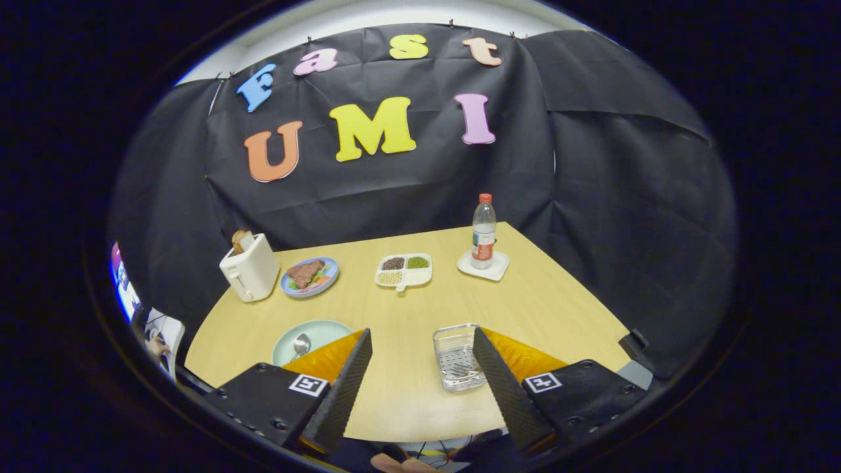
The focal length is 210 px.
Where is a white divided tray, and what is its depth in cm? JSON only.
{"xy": [403, 270], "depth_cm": 58.3}
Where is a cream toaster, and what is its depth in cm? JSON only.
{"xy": [250, 269], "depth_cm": 42.3}
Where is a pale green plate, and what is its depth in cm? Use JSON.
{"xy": [322, 332], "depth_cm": 37.6}
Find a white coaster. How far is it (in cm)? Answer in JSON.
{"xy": [484, 266], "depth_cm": 56.2}
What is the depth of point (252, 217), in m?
0.767
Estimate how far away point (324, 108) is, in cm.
66.6
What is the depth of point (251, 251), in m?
0.451
